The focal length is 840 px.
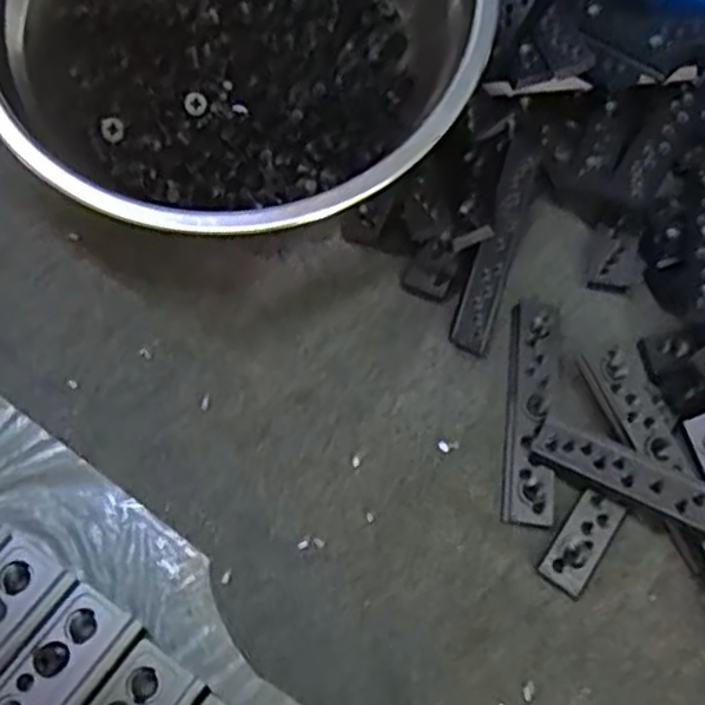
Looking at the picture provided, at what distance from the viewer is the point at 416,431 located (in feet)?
1.037

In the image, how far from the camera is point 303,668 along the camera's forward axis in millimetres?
279

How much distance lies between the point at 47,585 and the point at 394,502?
122 millimetres

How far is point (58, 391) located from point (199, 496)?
6.6 centimetres

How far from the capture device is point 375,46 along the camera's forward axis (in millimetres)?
363

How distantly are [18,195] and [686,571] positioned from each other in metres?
0.299

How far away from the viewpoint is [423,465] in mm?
312

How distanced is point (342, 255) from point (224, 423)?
0.284ft

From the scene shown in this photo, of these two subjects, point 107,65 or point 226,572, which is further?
point 107,65

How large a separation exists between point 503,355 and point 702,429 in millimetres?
79

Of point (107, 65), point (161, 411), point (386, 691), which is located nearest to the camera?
point (386, 691)

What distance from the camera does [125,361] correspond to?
12.46 inches

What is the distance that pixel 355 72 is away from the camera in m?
0.361

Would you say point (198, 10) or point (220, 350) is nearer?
point (220, 350)

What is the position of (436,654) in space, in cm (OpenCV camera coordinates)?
(2.8, 10.3, 28.3)

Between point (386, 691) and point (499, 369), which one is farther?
point (499, 369)

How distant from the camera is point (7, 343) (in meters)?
0.318

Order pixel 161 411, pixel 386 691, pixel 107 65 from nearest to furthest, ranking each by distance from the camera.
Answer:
pixel 386 691 → pixel 161 411 → pixel 107 65

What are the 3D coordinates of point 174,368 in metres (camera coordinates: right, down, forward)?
(-0.068, 0.006, 0.317)

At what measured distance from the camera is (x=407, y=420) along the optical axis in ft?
1.037

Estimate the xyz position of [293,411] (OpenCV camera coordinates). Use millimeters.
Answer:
(-22, 22, 316)

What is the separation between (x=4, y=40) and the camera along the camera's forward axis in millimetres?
335

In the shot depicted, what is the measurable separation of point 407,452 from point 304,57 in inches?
7.03
